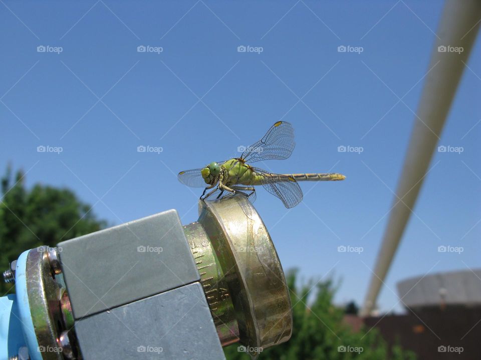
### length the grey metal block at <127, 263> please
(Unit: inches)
about 1.7 inches

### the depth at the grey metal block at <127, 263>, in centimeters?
about 21.6 centimeters

